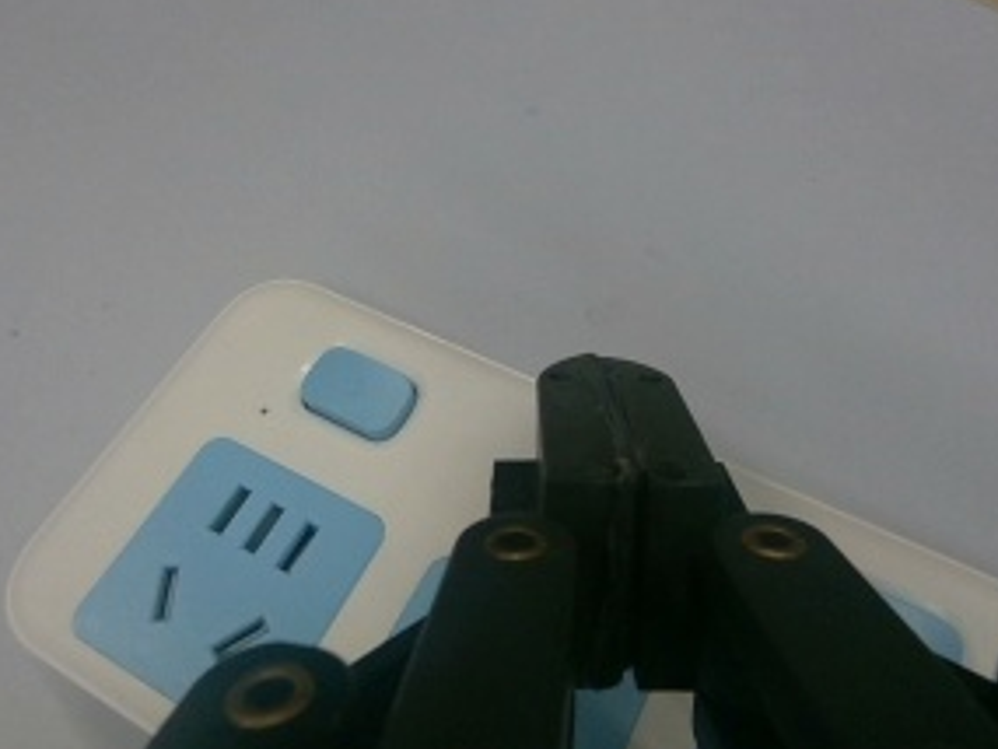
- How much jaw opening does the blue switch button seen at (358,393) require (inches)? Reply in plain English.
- About 0.4in.
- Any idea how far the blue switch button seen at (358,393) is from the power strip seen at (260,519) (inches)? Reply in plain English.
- Just about 0.9in.
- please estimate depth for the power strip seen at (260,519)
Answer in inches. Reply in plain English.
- Around 4.4in.
